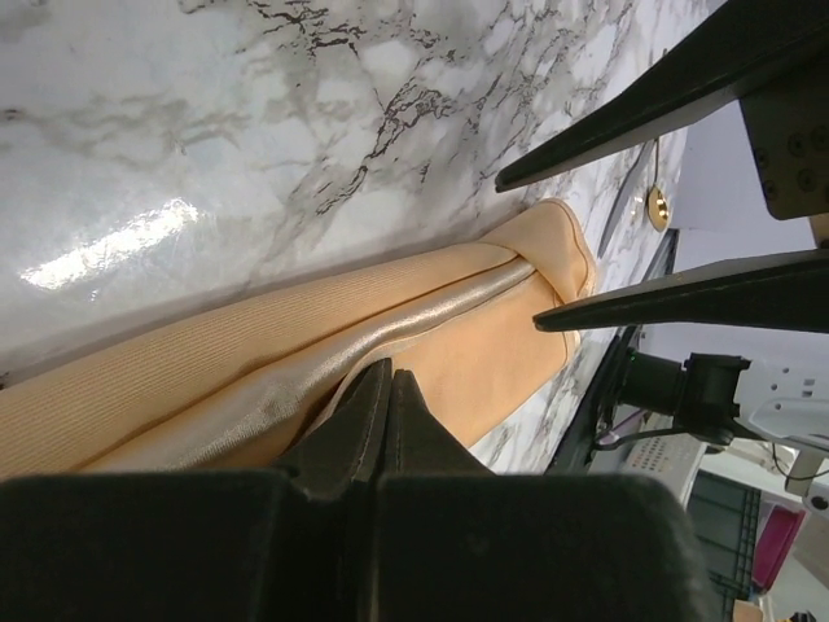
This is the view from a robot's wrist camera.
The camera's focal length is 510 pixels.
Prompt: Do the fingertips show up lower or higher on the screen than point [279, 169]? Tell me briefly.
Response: In the image, the fingertips appear lower than point [279, 169].

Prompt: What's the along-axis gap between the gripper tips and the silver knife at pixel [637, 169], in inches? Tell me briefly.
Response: 11.5 in more.

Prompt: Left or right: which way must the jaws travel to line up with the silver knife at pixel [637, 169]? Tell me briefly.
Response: From what I can see, right.

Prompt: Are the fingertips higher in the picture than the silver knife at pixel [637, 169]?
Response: No.

